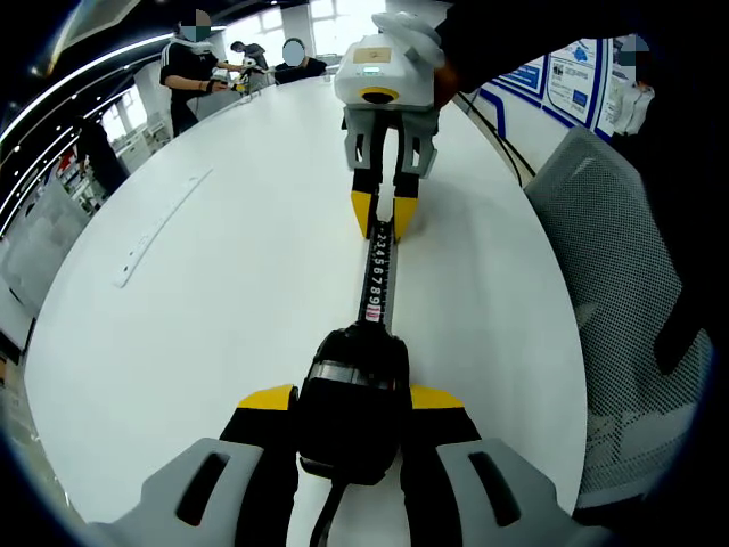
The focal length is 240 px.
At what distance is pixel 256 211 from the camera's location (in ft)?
0.94

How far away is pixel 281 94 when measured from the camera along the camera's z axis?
3.000 feet

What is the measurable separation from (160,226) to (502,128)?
3.34 meters

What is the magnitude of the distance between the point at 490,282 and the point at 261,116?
819mm

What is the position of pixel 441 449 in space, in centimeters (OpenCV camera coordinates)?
(2.6, 5.4, 5.8)

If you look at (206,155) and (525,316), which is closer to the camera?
(525,316)

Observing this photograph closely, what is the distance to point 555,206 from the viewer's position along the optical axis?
0.24 metres

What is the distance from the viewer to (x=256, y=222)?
27.4 centimetres

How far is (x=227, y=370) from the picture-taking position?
6.60 inches

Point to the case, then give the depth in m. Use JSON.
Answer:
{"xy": [352, 398], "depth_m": 0.083}

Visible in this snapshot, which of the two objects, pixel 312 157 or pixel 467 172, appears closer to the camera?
pixel 467 172

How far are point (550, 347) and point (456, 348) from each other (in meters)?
0.10

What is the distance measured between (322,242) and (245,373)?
0.15 m

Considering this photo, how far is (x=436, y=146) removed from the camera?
387 millimetres

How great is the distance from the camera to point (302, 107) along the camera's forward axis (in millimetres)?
636

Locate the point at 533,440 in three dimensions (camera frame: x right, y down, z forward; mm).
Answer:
(136, 127, 118)

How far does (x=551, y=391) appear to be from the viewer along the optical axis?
138 millimetres

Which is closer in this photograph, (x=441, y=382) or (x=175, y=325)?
(x=441, y=382)
